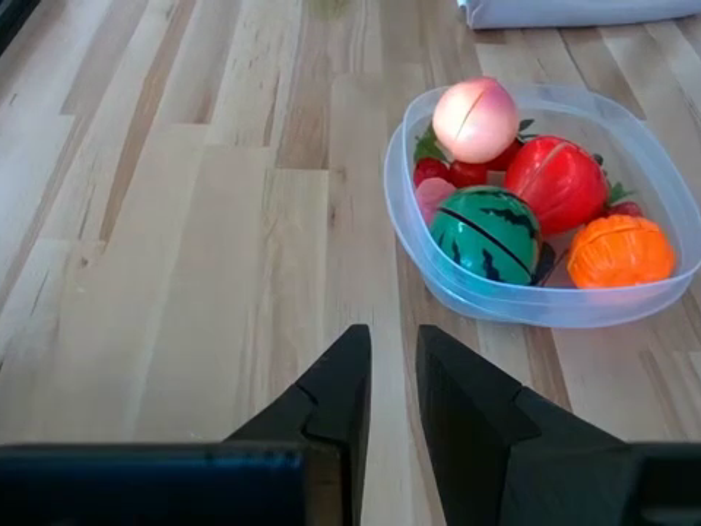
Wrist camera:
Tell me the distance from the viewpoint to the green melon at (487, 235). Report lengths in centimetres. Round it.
23
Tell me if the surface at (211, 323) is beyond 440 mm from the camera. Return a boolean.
false
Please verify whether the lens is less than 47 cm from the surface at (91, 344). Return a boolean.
true
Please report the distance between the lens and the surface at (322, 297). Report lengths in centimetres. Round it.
28
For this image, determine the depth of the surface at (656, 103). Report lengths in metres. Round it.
0.40
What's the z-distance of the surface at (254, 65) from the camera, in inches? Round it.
16
